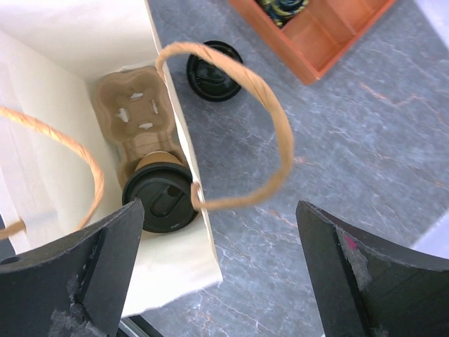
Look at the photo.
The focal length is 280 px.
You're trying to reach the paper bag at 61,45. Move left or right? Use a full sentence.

To line up with the paper bag at 61,45, the gripper must shift left.

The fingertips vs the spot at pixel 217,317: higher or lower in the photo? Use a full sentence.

In the photo, the fingertips appear higher than the spot at pixel 217,317.

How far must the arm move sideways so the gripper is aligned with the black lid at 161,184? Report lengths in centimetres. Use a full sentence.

The left/right displacement of the black lid at 161,184 relative to the tool tip is 6.3 cm left.

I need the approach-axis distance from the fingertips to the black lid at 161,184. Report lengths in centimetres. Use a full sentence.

In the pointing direction, the distance still to close between the jaws and the black lid at 161,184 is 9.7 cm.

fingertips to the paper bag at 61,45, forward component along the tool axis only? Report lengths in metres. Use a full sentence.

Along the gripper's pointing direction, the paper bag at 61,45 lies ahead of the fingertips by 0.165 m.

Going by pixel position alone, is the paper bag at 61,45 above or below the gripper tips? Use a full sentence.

The paper bag at 61,45 appears above the gripper tips in the photo.

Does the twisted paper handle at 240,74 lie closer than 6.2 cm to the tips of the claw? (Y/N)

N

